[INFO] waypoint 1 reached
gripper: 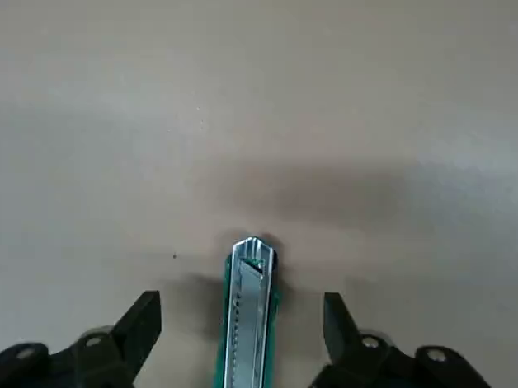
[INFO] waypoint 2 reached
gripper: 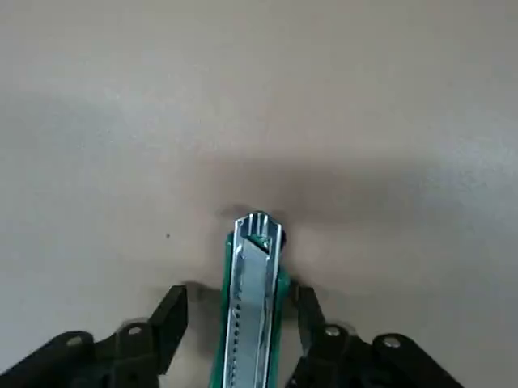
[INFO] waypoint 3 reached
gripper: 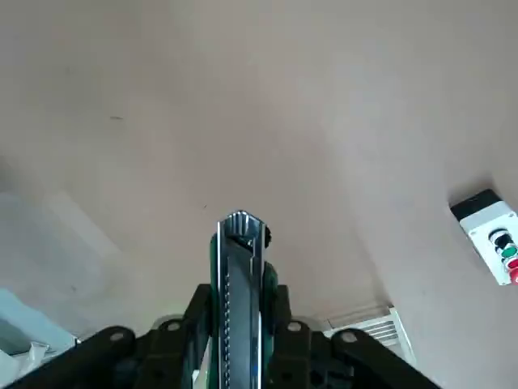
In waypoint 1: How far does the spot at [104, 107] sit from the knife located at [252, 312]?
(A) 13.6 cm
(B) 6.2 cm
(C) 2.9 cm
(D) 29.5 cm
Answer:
A
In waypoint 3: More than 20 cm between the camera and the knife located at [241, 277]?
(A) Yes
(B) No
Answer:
B
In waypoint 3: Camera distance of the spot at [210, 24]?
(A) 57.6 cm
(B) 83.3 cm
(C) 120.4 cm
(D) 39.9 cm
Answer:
D
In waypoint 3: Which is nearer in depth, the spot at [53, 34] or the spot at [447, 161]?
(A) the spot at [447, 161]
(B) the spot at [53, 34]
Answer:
B
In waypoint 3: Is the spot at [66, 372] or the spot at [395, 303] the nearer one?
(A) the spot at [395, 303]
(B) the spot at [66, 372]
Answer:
B
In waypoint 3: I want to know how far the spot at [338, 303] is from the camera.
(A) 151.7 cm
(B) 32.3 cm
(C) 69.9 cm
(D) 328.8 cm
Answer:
C
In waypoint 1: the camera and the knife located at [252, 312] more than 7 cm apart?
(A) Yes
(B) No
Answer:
A
